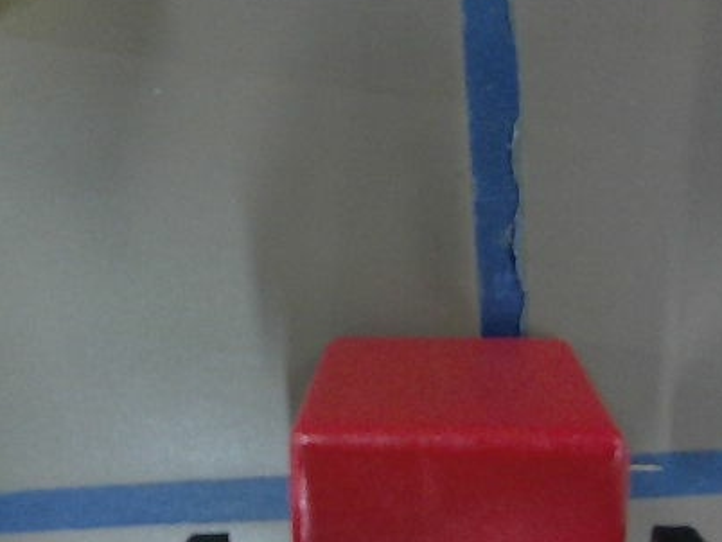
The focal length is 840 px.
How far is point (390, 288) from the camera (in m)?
0.17
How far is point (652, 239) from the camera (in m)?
0.16
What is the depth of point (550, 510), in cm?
12.1
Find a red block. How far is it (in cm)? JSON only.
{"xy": [462, 465], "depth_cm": 12.1}
